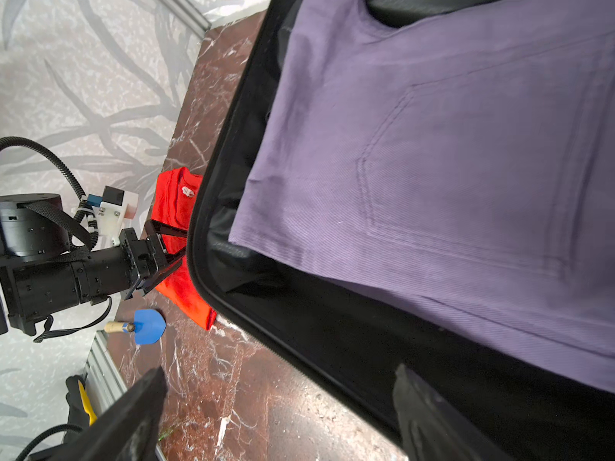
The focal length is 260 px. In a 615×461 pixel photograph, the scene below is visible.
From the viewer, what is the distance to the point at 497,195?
18.0cm

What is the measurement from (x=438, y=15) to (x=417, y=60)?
0.129ft

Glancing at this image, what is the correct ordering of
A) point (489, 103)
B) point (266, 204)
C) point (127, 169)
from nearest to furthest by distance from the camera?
point (489, 103)
point (266, 204)
point (127, 169)

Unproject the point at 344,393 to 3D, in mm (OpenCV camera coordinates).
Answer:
(21, 88, 154)

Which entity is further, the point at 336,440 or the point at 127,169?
the point at 127,169

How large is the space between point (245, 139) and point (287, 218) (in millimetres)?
92

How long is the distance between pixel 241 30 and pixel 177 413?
0.632 metres

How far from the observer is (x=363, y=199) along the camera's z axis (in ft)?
0.749

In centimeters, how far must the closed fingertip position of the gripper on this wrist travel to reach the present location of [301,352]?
8.3

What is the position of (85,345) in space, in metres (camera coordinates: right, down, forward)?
(-0.539, 0.261, 0.566)

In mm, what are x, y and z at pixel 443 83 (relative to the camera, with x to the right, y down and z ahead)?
(101, -104, 212)

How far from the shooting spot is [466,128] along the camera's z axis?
7.66 inches

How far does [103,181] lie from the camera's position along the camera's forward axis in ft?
1.698

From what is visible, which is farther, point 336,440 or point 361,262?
point 336,440

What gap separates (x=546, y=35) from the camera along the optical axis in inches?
7.24

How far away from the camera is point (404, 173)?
0.213m

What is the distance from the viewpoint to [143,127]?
556 mm

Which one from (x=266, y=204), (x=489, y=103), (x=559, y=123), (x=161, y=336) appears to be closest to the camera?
(x=559, y=123)

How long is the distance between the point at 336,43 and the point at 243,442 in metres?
0.433

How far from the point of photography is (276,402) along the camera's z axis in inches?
11.70

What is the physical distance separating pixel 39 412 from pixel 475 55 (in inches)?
37.66

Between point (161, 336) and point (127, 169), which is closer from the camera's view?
point (161, 336)

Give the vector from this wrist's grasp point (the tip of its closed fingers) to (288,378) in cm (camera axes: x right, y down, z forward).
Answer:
(-1.1, 10.7, 20.2)

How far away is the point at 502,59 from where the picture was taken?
194mm

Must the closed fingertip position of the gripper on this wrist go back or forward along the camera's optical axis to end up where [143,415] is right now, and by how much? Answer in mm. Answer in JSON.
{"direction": "back", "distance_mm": 20}

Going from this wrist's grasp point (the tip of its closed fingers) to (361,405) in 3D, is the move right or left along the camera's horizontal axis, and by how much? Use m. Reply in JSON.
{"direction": "right", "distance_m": 0.042}

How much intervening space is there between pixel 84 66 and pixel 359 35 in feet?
1.713
